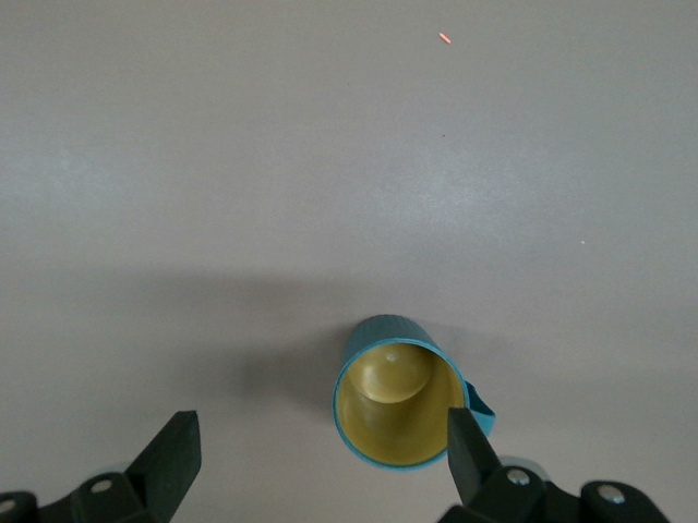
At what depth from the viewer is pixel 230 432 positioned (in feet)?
1.163

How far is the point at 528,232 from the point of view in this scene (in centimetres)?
33.6

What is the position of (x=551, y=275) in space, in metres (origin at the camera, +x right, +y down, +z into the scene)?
(0.160, 0.010, 0.337)

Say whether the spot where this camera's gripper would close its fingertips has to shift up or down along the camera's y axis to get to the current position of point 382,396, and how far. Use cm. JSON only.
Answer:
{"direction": "down", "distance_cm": 4.9}

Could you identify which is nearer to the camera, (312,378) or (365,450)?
(365,450)

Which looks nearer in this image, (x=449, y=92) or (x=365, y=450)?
(x=365, y=450)

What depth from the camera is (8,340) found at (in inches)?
13.99

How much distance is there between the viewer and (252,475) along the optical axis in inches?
14.02

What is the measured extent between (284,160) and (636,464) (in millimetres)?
381

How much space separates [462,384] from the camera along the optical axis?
262 millimetres

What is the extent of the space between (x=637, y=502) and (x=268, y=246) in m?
0.291

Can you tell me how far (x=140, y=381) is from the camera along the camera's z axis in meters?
0.354

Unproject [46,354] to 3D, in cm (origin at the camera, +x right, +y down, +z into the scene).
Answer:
(-26.0, 7.8, 35.5)

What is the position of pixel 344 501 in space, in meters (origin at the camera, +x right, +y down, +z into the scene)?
(-0.006, 0.202, 0.355)

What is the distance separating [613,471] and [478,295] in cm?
18.6

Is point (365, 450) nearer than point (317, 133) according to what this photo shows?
Yes

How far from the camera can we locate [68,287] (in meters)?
0.351

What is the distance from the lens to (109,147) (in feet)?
1.125

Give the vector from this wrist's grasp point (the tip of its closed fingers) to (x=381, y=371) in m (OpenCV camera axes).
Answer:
(0.035, 0.028, 0.179)

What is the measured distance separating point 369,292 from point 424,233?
65 mm

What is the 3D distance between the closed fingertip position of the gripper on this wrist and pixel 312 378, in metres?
0.190

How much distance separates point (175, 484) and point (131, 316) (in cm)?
25.8

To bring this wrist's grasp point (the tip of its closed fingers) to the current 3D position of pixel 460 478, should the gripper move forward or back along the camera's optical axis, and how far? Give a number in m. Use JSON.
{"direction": "back", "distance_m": 0.032}

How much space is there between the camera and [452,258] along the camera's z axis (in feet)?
1.113

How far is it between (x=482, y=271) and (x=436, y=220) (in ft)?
0.182
